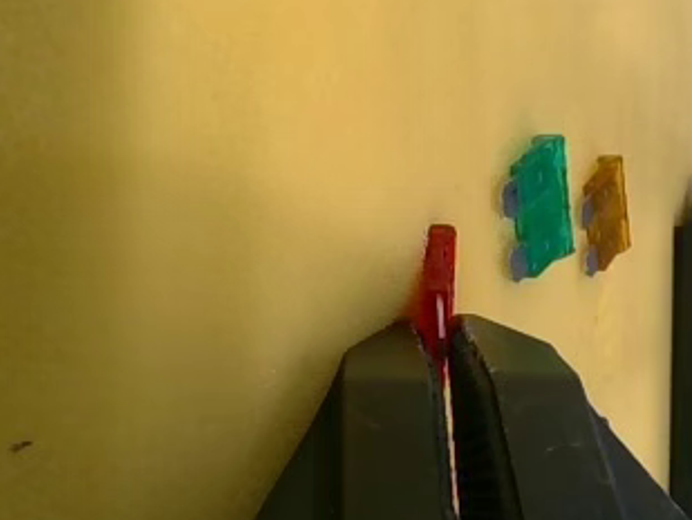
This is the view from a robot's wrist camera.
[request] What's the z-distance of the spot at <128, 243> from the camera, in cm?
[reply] Seen from the camera, the spot at <128, 243> lies at a depth of 6.6 cm.
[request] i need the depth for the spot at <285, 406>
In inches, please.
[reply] In this image, the depth of the spot at <285, 406> is roughly 3.2 in.
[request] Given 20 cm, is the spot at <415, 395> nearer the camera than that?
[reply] yes
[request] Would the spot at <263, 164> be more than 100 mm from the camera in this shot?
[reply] no
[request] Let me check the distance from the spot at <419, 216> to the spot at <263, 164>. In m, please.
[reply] The Euclidean distance from the spot at <419, 216> to the spot at <263, 164> measures 0.031 m.
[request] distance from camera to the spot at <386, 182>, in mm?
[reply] The z-distance from the camera to the spot at <386, 182> is 98 mm.
